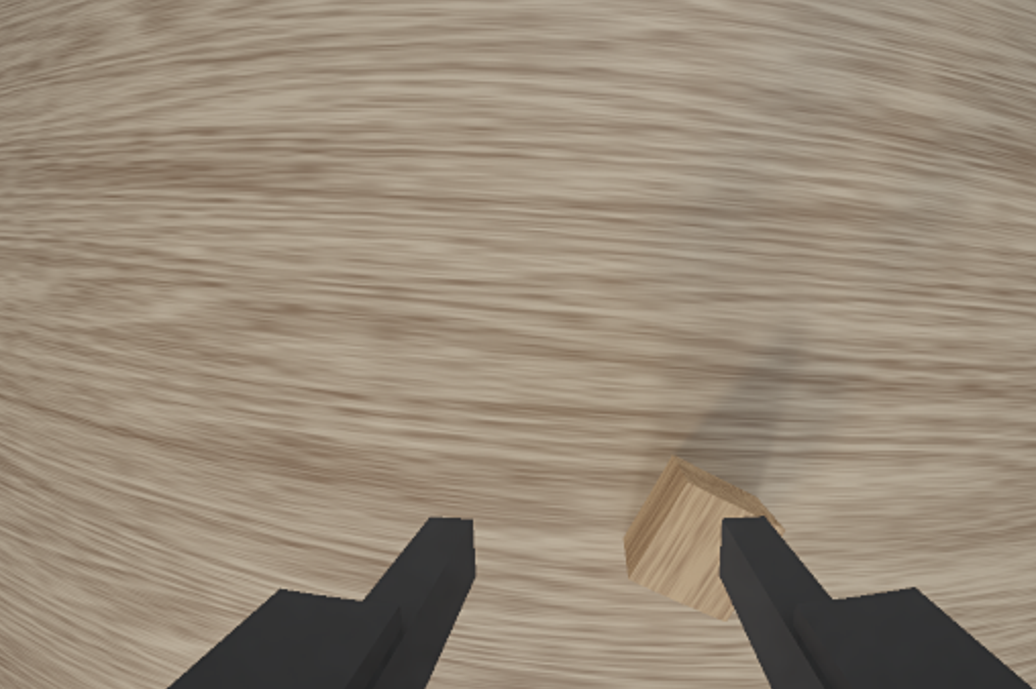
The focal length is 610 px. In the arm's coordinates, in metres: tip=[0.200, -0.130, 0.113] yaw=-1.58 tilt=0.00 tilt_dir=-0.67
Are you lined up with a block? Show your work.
Block: pixel (688, 537)
Going straight down, the gripper lands at: (596, 484)
Error right in the image ≈ 0.024 m
Error up in the image ≈ -0.007 m
Image right, in the arm's axes = (cos(yaw), sin(yaw)) = (cos(-1.58), sin(-1.58)) = (-0.009, -1.000)
Image up, in the arm's axes = (-sin(yaw), cos(yaw)) = (1.000, -0.009)
Move = error right · image right + error up · image up = 0.024 · (-0.009, -1.000) + (-0.007) · (1.000, -0.009) = (-0.007, -0.024) m
Goal = tip + move = (0.200, -0.130) + (-0.007, -0.024) = (0.193, -0.154) m
Distance to move = √((-0.007)² + (-0.024)²) = 0.025 m
Lined up (within 0.02 m)? 0.025 ≥ 0.02, so no
